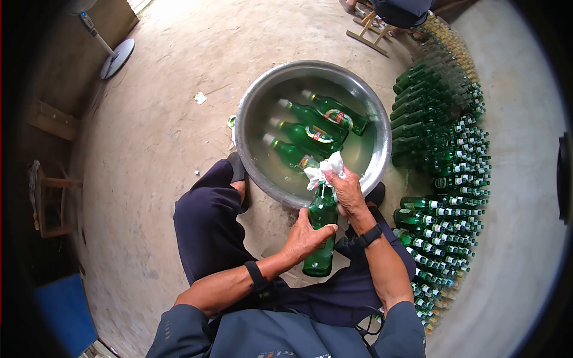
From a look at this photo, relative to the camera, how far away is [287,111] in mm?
547

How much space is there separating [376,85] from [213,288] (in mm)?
1165

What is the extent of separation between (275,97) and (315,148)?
206mm

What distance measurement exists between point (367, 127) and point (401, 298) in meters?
0.505

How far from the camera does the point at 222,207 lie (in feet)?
1.032

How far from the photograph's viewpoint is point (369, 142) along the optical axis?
56.3 cm

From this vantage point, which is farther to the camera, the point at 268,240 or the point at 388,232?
the point at 268,240

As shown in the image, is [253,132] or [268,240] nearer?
[253,132]

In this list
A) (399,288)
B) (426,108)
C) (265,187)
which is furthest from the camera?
(426,108)

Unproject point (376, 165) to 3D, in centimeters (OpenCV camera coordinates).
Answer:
(25.5, -4.2, 51.5)

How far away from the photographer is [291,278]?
2.472 feet

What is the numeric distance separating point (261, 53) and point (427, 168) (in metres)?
1.144

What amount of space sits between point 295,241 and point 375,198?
1.890ft

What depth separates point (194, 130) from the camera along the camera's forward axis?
2.433ft

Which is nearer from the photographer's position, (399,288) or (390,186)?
(399,288)

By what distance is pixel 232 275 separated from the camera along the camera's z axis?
30.1cm

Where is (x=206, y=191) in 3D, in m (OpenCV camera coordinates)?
(-0.162, 0.023, 0.322)

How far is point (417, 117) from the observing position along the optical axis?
667 mm

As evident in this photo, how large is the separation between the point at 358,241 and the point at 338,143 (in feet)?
0.983

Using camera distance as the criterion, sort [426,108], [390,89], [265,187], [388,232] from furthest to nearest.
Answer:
[390,89], [426,108], [388,232], [265,187]

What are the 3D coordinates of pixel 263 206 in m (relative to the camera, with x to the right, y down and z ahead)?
(-0.123, 0.111, 0.763)

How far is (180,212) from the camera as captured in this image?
281 millimetres

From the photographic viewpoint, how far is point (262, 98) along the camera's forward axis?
19.95 inches
